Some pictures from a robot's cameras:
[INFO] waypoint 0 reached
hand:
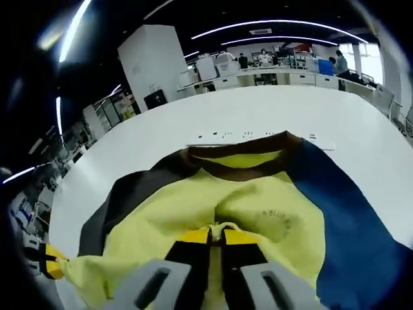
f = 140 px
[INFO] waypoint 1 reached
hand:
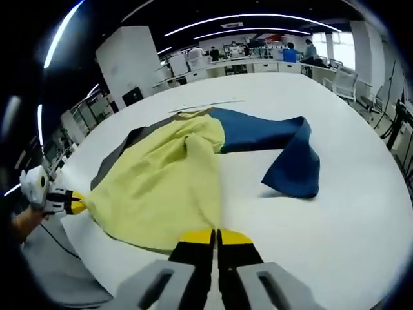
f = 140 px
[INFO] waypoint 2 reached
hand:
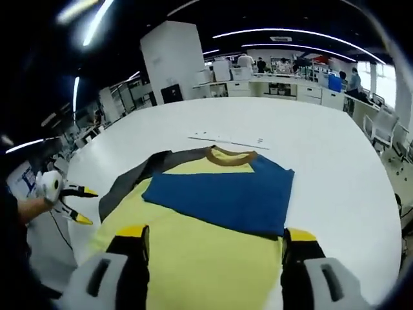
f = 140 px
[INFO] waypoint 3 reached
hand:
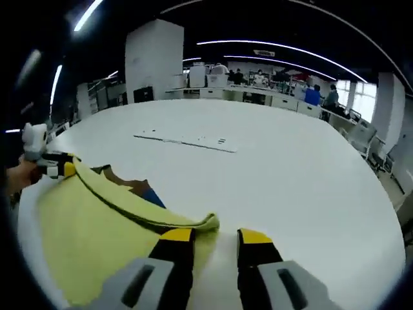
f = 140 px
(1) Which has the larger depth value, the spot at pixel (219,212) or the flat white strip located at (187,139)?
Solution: Between the spot at pixel (219,212) and the flat white strip located at (187,139), the one lying at greater depth is the flat white strip located at (187,139).
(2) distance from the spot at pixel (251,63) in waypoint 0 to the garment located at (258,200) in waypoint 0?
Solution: A straight line from the spot at pixel (251,63) in waypoint 0 to the garment located at (258,200) in waypoint 0 would be 549 centimeters long.
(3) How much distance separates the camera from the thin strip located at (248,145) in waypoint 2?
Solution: The thin strip located at (248,145) in waypoint 2 sits 38 centimeters from the camera.
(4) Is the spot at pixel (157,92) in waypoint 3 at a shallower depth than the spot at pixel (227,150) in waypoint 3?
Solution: No
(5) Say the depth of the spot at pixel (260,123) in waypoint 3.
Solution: The range from the camera to the spot at pixel (260,123) in waypoint 3 is 40 centimeters.
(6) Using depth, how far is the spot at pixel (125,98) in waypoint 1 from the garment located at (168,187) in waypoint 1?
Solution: The real-world distance between the spot at pixel (125,98) in waypoint 1 and the garment located at (168,187) in waypoint 1 is approximately 282 centimeters.
